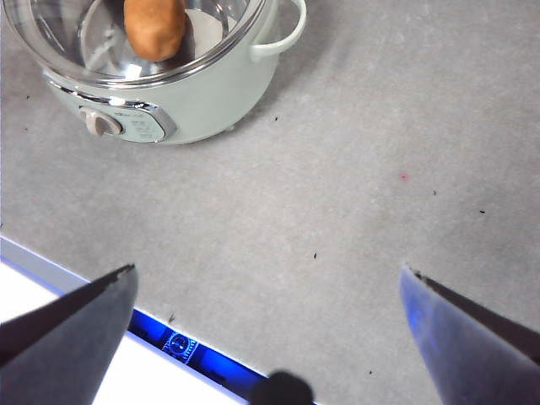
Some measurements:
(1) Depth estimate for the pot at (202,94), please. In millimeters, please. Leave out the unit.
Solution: 343
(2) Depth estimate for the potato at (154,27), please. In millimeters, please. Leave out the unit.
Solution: 361
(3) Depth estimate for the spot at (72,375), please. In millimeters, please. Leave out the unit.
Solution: 91
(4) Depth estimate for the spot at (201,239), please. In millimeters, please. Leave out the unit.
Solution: 417
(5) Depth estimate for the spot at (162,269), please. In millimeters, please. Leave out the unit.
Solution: 410
